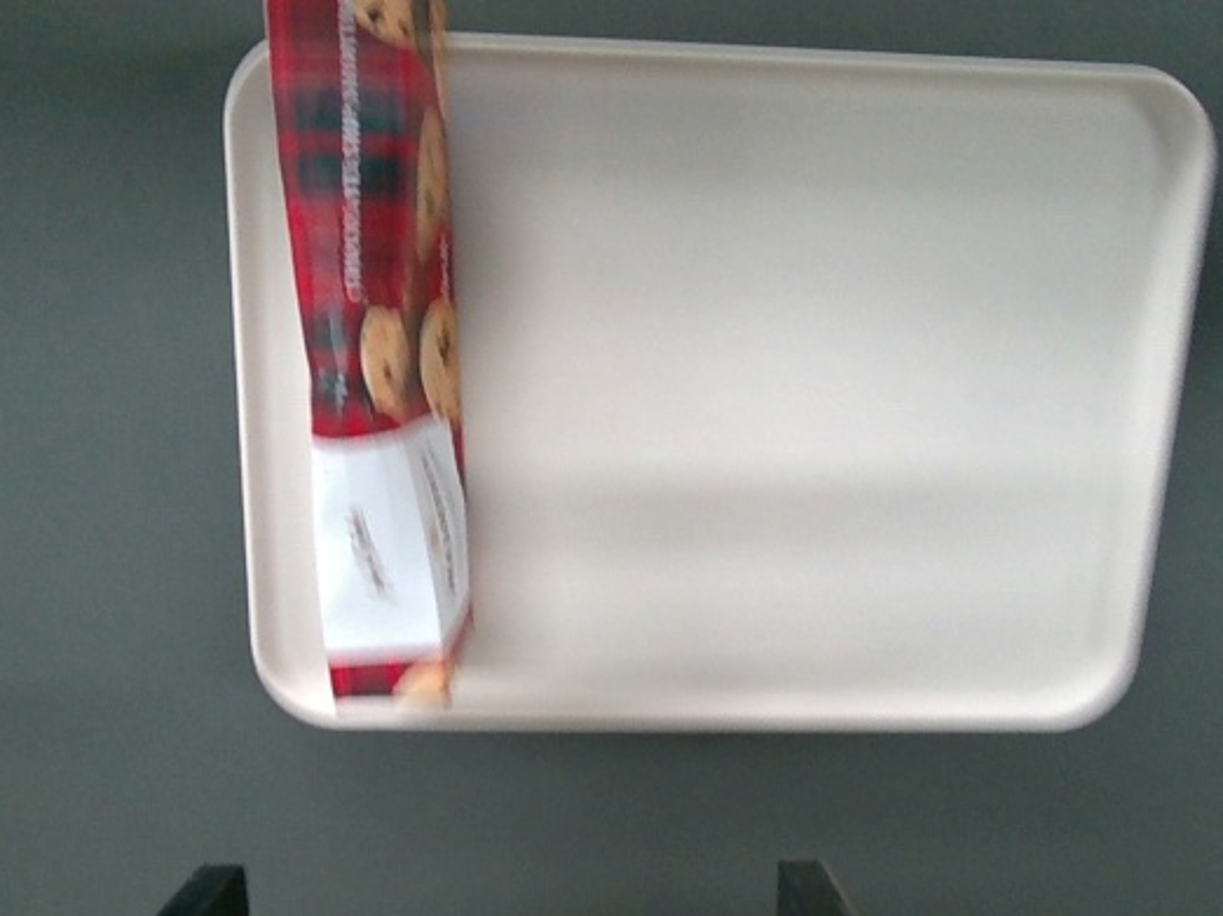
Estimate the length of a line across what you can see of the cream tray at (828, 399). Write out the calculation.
True size ≈ 26.9 cm
Edge pixels: (713, 728), (720, 47)
Apparent size = √((720 − 713)² + (728 − 47)²) = 681 px
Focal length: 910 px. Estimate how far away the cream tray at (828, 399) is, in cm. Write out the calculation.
Depth = focal length × true size / apparent size = 910 × 26.9 / 681 = 35.9 cm
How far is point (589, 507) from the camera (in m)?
0.37
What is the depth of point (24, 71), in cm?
32.8
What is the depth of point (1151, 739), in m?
0.41
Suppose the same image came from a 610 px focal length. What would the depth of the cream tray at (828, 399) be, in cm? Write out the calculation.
Depth = focal length × true size / apparent size = 610 × 26.9 / 681 = 24.1 cm
